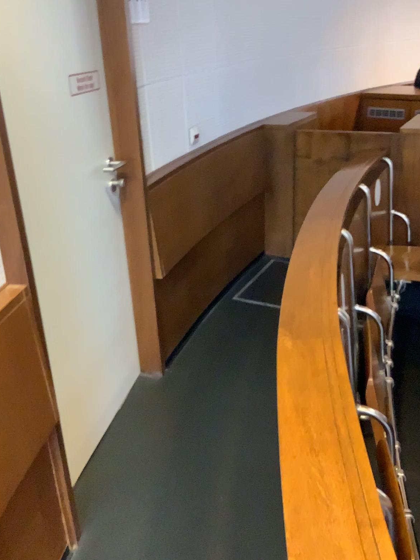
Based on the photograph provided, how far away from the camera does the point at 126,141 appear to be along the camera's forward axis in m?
2.17

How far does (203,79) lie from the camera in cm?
294

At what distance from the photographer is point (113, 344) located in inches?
92.0

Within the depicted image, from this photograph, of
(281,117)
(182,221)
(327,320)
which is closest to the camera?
(327,320)

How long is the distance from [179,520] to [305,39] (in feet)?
11.1

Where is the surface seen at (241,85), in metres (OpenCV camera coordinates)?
(0.19, -1.15, 3.36)

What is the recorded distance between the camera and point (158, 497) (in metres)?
1.96

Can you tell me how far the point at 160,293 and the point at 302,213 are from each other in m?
1.45

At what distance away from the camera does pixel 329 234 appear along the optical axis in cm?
194

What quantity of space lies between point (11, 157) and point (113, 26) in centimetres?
74

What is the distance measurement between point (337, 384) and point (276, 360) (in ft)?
0.58

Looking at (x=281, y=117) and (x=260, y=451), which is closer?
(x=260, y=451)

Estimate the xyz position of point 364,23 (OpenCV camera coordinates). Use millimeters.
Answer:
(1308, -2171, 4811)

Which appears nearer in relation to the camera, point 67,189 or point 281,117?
point 67,189

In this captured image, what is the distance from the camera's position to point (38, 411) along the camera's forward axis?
4.90 feet

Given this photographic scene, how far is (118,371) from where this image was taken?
242cm

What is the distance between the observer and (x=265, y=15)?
3.48 meters

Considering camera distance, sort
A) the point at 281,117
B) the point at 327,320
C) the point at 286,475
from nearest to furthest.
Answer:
the point at 286,475 → the point at 327,320 → the point at 281,117

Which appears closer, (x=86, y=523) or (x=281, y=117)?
(x=86, y=523)

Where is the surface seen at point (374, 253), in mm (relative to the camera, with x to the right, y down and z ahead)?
(703, -113, 2454)

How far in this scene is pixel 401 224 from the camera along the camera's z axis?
3212mm

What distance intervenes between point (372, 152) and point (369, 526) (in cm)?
268

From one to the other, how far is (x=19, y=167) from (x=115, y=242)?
2.41ft
